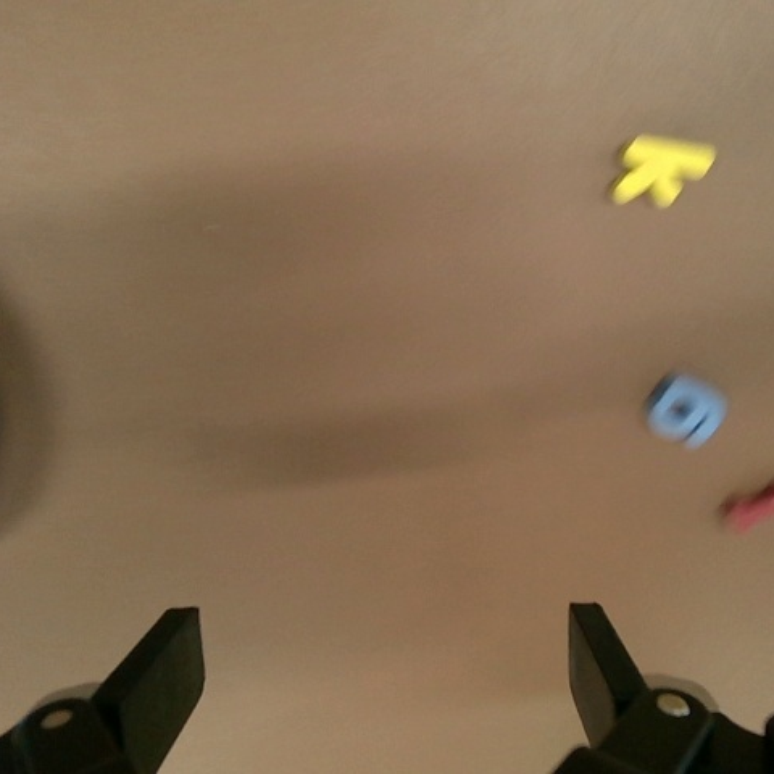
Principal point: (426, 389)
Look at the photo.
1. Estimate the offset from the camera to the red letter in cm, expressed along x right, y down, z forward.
(16.2, 5.7, 30.2)
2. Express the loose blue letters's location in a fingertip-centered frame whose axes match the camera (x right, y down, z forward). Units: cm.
(13.0, -5.1, 11.9)
